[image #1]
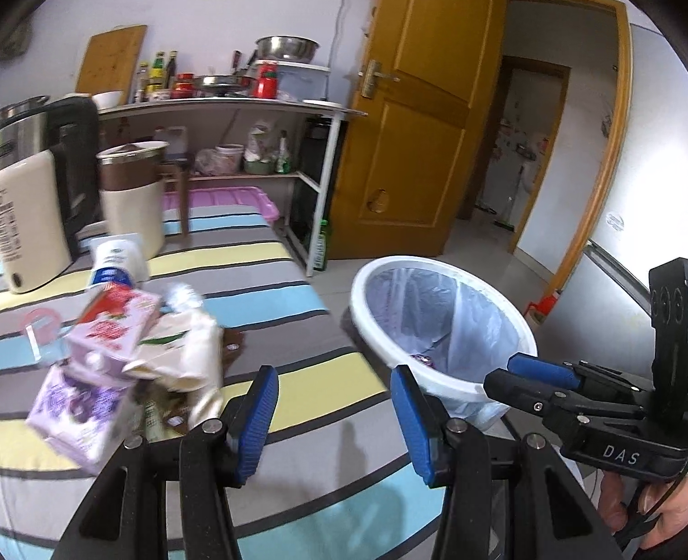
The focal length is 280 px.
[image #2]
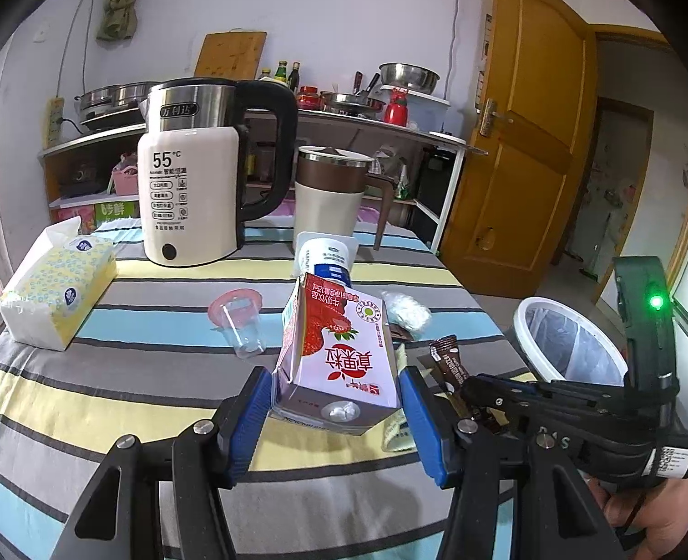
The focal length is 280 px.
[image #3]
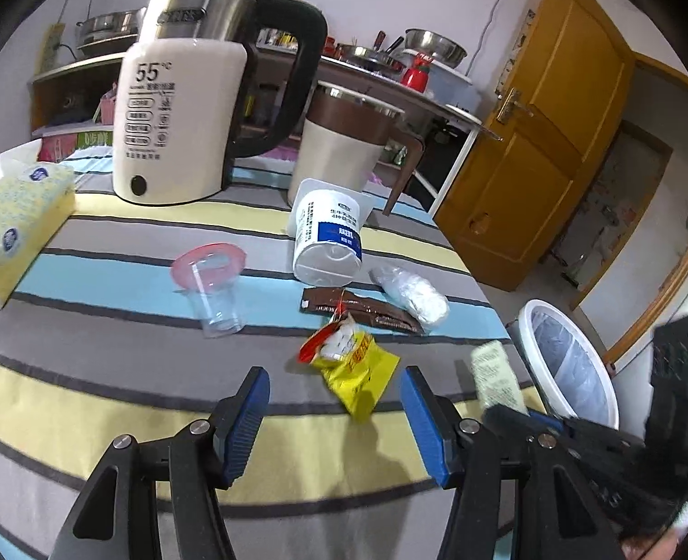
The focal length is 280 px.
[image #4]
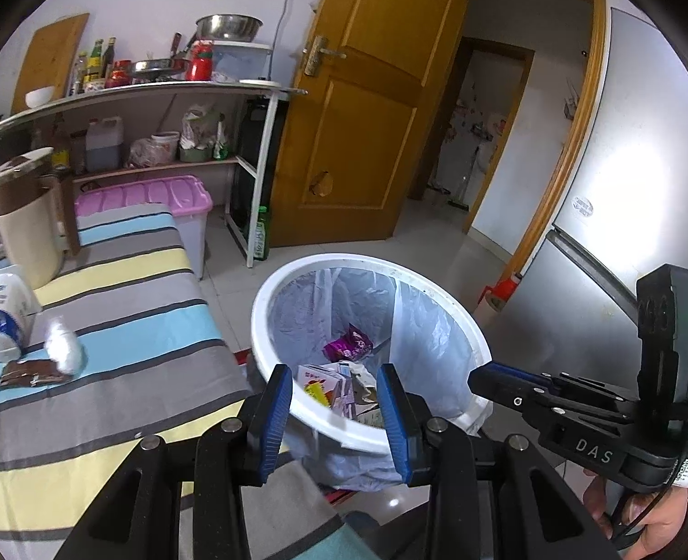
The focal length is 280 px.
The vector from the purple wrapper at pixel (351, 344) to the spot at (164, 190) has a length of 90.7cm.
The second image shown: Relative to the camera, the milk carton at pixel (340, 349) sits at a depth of 11.7cm.
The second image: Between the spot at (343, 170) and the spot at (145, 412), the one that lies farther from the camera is the spot at (343, 170).
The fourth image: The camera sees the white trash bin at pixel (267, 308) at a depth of 23.8cm.
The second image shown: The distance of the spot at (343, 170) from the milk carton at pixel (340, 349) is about 22.8cm.
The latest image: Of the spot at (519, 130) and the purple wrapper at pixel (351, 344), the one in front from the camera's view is the purple wrapper at pixel (351, 344).
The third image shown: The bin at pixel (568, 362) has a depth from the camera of 34.9cm.
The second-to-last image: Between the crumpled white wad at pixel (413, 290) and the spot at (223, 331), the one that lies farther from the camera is the crumpled white wad at pixel (413, 290).
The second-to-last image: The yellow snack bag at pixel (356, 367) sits 14.0cm from the camera.
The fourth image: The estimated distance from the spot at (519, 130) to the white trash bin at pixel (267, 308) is 253.9cm.
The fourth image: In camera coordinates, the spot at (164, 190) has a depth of 82.9cm.
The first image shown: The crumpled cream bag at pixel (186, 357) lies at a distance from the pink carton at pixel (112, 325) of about 6.2cm.
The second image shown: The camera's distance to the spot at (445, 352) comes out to 20.7cm.
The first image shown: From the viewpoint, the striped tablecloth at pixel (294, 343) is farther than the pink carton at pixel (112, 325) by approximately 9.9cm.
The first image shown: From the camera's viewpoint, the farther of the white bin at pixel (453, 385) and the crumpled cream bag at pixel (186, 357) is the white bin.
